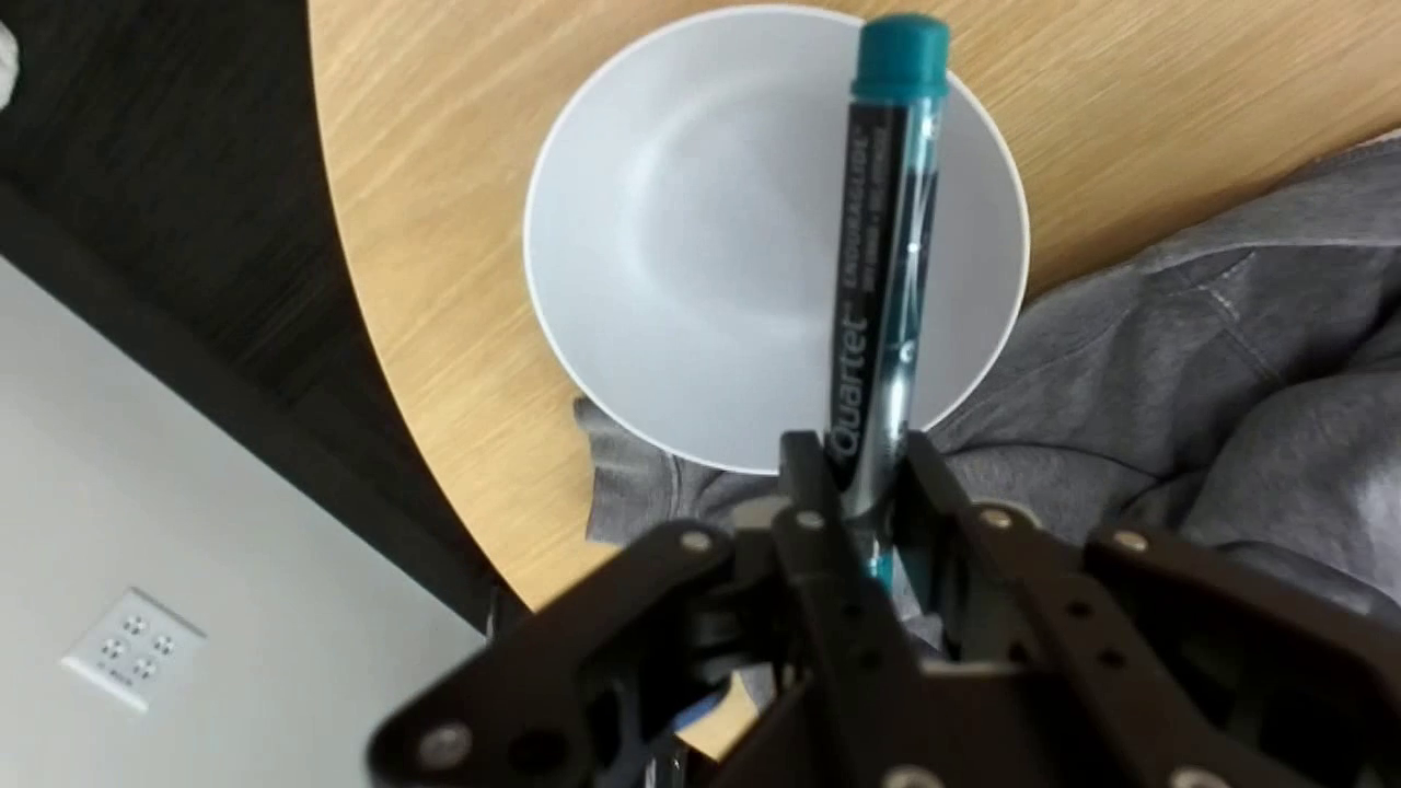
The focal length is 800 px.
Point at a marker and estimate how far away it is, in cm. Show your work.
Pixel: (882, 241)
Endpoints: (836, 294), (922, 304)
Apparent size = √((922 - 836)² + (304 - 294)²) = 87 px
Actual size ≈ 1.5 cm
Depth = focal length · actual size / apparent size = 800 · 1.5 / 87 = 13.8 cm
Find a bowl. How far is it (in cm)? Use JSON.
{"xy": [701, 251], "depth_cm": 32.8}
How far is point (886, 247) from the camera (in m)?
0.131
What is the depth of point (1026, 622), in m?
0.095
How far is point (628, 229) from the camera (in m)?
0.315
